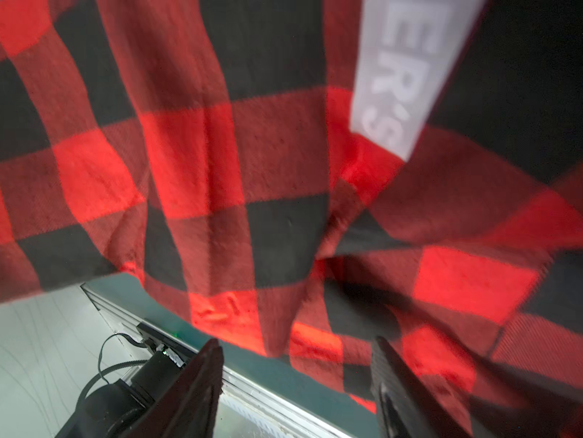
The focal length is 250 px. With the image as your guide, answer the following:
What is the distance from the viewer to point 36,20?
128 millimetres

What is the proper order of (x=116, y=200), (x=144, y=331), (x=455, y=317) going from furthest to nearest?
(x=144, y=331) → (x=116, y=200) → (x=455, y=317)

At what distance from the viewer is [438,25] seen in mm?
73

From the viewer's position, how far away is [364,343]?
5.83 inches

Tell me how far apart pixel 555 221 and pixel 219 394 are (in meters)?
0.13

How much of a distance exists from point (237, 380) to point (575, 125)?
16.14 inches

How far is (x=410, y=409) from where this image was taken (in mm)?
63

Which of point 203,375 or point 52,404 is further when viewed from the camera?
point 52,404

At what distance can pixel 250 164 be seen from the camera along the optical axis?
11.0cm

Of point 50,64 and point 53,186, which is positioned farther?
point 53,186

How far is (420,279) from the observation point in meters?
0.13

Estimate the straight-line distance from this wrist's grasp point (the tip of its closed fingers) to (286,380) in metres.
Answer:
0.22

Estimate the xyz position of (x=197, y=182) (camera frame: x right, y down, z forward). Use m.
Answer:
(-0.046, -0.017, 0.119)

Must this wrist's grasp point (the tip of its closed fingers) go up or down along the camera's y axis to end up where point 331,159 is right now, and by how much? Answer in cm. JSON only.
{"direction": "up", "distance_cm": 7.3}

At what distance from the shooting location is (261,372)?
30.2 cm

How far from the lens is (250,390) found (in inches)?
13.88

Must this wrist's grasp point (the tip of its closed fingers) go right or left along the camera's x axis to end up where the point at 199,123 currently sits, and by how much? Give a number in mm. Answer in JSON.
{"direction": "left", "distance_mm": 39}

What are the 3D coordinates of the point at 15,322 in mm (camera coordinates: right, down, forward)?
(-539, 189, 475)

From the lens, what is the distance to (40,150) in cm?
16.8

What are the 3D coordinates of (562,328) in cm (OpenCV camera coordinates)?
(11.1, 4.2, 10.3)

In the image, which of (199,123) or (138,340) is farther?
(138,340)

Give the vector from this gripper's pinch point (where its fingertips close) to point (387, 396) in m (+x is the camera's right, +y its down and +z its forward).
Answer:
(0.031, 0.002, -0.020)

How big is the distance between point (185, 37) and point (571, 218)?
150mm

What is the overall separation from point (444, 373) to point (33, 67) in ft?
0.96

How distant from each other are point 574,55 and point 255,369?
0.35 meters

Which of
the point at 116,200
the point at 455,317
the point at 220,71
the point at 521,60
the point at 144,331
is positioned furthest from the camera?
the point at 144,331
